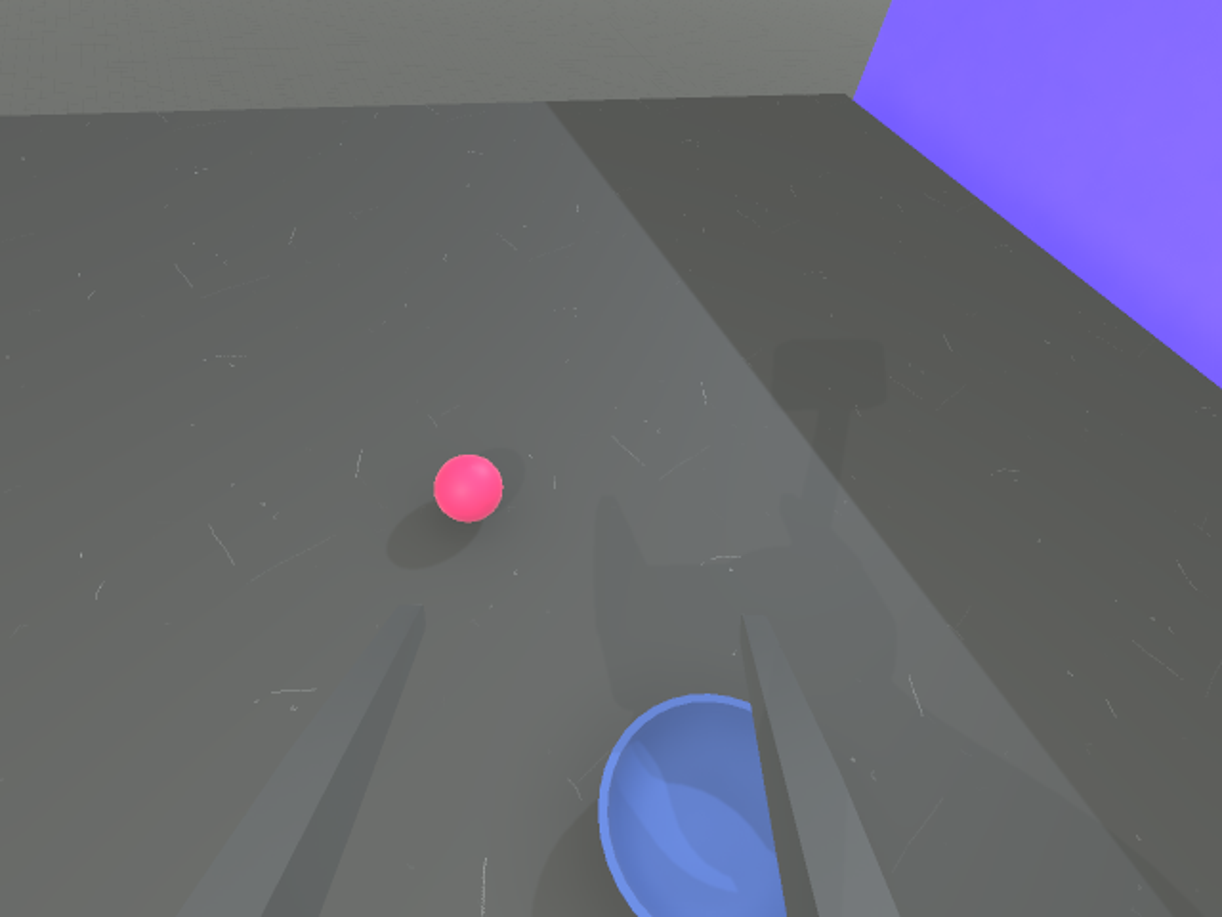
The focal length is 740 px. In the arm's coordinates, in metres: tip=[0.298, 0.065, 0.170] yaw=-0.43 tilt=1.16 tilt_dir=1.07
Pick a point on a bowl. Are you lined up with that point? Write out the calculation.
Bowl: pixel (690, 812)
Where the gripper would land if lowered straight down: (534, 794)
Offset right in the picture ≈ 0.056 m
Offset up in the picture ≈ -0.003 m
Picture right, in the arm's axes = (cos(yaw), sin(yaw)) = (cos(-0.43), sin(-0.43)) = (0.909, -0.417)
Picture up, in the arm's axes = (-sin(yaw), cos(yaw)) = (0.417, 0.909)
Move = offset right · picture right + offset up · picture up = 0.056 · (0.909, -0.417) + (-0.003) · (0.417, 0.909) = (0.050, -0.026) m
Target = tip + move = (0.298, 0.065) + (0.050, -0.026) = (0.348, 0.039) m
Distance to move = √(0.050² + (-0.026)²) = 0.056 m
Lined up (within 0.02 m)? 0.056 ≥ 0.02, so no
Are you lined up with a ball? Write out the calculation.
Ball: pixel (468, 488)
Where the gripper would land if lowered straight down: (534, 794)
Offset right in the picture ≈ -0.042 m
Offset up in the picture ≈ 0.113 m
Picture right, in the arm's axes = (cos(yaw), sin(yaw)) = (cos(-0.43), sin(-0.43)) = (0.909, -0.417)
Picture up, in the arm's axes = (-sin(yaw), cos(yaw)) = (0.417, 0.909)
Move = offset right · picture right + offset up · picture up = -0.042 · (0.909, -0.417) + 0.113 · (0.417, 0.909) = (0.009, 0.120) m
Target = tip + move = (0.298, 0.065) + (0.009, 0.120) = (0.307, 0.185) m
Distance to move = √(0.009² + 0.120²) = 0.120 m
Lined up (within 0.02 m)? 0.120 ≥ 0.02, so no
